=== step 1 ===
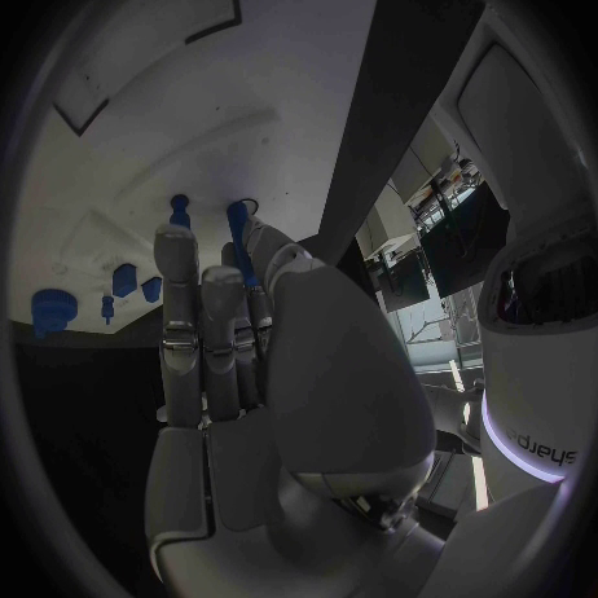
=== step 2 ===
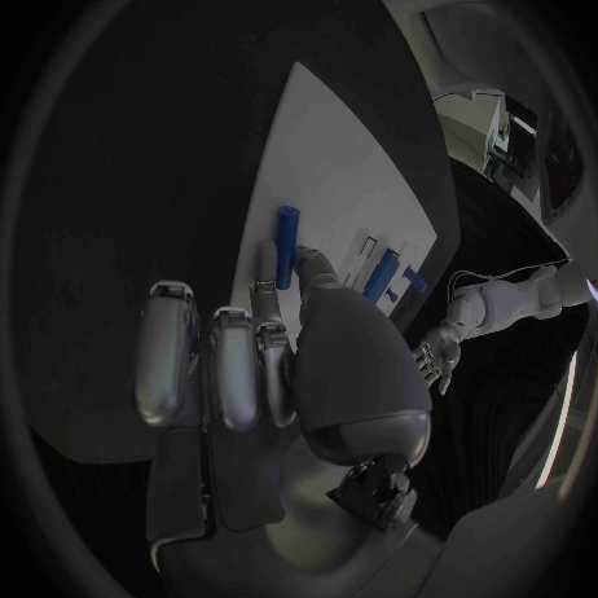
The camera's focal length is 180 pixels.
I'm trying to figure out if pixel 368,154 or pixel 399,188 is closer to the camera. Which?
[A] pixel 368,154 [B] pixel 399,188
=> A
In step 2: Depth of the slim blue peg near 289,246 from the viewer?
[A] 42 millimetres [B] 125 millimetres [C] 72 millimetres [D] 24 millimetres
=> B
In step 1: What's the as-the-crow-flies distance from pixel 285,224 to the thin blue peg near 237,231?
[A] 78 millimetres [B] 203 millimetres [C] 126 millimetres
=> A
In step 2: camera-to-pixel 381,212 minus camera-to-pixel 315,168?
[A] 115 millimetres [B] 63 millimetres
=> B
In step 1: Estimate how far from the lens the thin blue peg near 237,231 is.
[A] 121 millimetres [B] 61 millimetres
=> A
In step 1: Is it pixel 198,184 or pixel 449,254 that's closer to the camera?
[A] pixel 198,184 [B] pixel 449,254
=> A
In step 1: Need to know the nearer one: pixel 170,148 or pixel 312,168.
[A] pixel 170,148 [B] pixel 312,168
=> A
